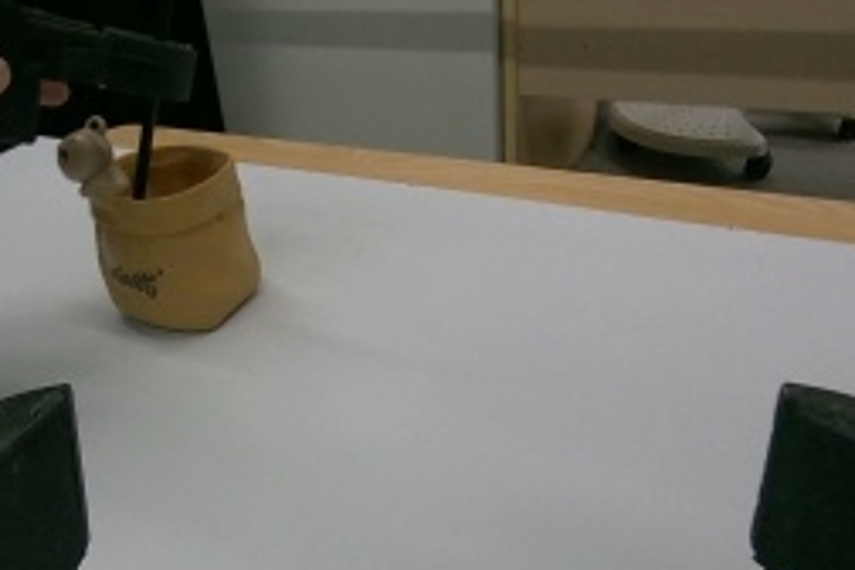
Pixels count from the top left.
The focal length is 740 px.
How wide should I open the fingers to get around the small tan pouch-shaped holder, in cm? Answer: To fit around the small tan pouch-shaped holder, the fingers should spread 8.1 centimeters.
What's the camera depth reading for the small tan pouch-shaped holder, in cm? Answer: From the lens, the small tan pouch-shaped holder is about 35.6 centimeters away.
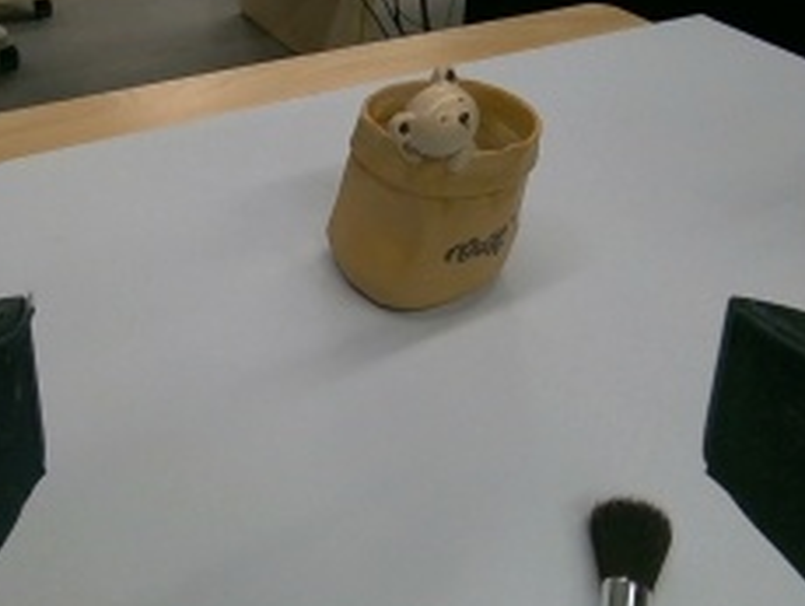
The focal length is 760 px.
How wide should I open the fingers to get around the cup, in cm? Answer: To fit around the cup, the fingers should spread 7.7 centimeters.
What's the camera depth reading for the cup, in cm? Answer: From the lens, the cup is about 29.7 centimeters away.
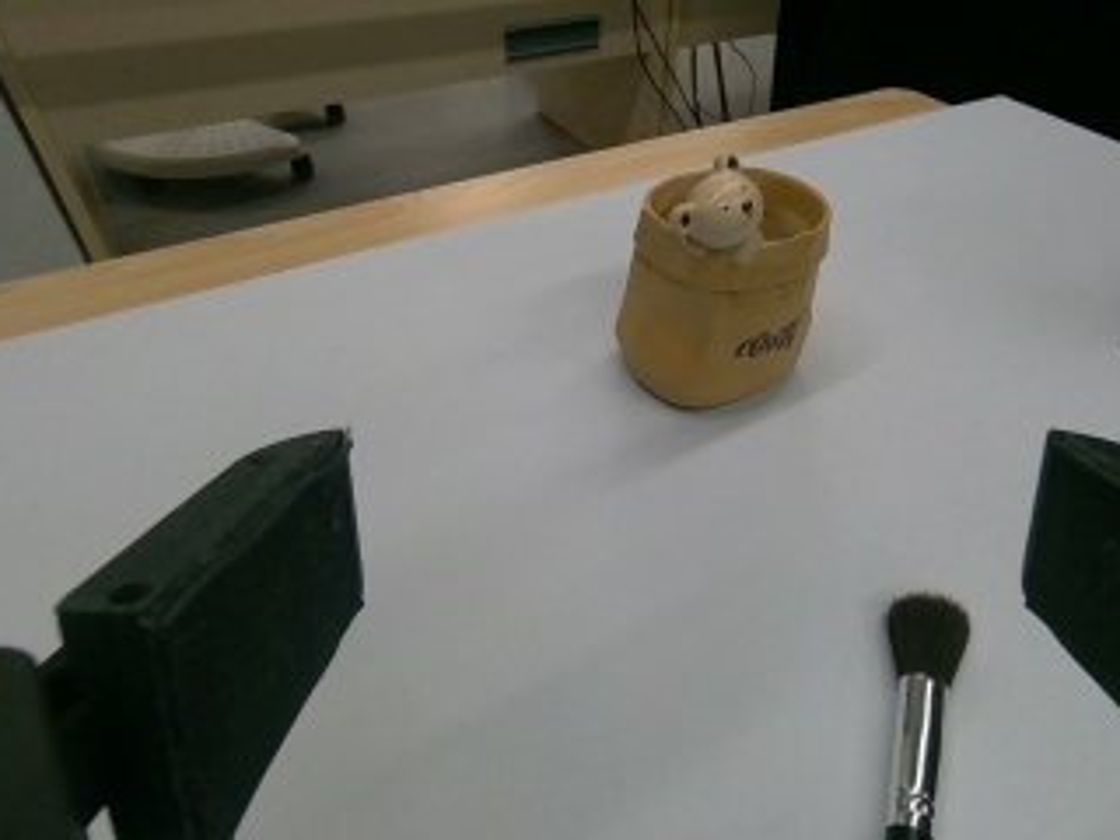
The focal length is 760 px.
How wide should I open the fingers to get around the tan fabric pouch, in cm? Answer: To fit around the tan fabric pouch, the fingers should spread 7.6 centimeters.
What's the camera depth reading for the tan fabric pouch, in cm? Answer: From the lens, the tan fabric pouch is about 28.8 centimeters away.
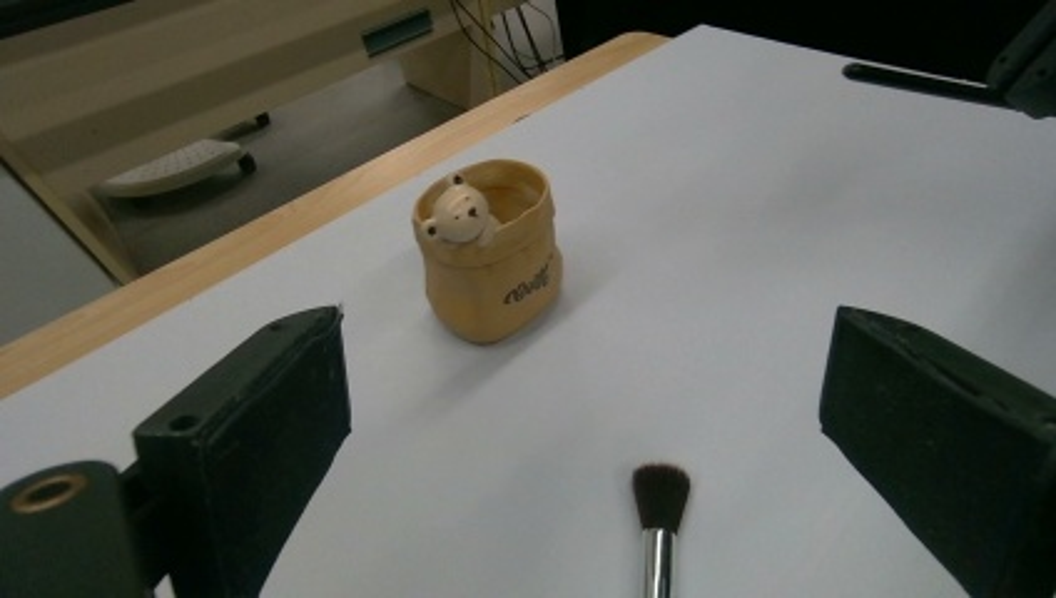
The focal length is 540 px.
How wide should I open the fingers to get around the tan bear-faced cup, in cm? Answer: To fit around the tan bear-faced cup, the fingers should spread 7.3 centimeters.
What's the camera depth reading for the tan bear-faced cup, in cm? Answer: From the lens, the tan bear-faced cup is about 27.6 centimeters away.
